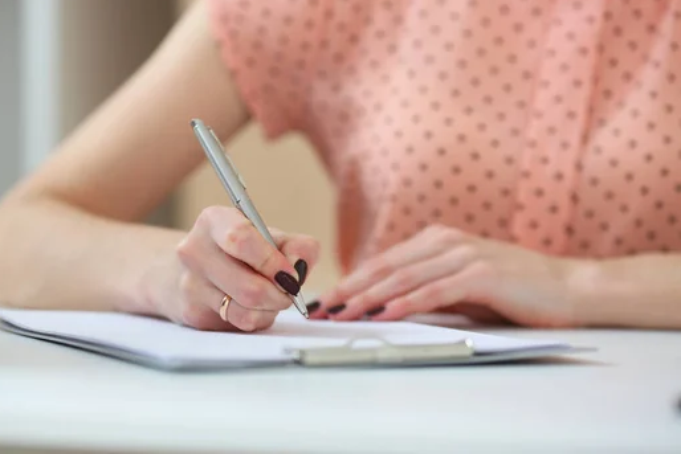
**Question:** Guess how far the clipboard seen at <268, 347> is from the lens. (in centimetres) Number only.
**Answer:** 99.6

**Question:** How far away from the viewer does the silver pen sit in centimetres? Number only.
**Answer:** 106.2

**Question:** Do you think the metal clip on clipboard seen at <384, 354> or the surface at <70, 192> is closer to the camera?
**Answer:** metal clip on clipboard seen at <384, 354>

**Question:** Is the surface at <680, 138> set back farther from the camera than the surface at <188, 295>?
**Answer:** Yes.

